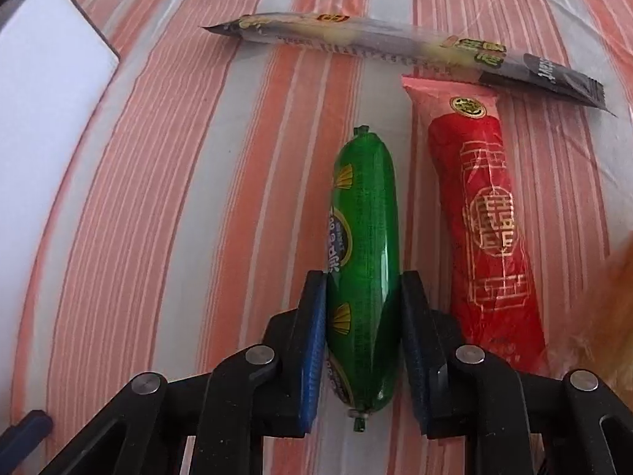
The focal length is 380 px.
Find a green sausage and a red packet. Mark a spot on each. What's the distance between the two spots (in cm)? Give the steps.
Green sausage: at (364, 265), depth ≈ 11.2 cm
Red packet: at (494, 295), depth ≈ 10.4 cm
Offset in the image plane ≈ 3.9 cm
Depth offset = 11.2 - 10.4 = 0.8 cm
Straight-line distance = √(offset in the image plane² + depth offset²) = √(3.9² + 0.8²) = 4.0 cm
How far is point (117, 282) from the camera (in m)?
0.158
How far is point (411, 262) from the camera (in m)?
0.138
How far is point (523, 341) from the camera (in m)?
0.101
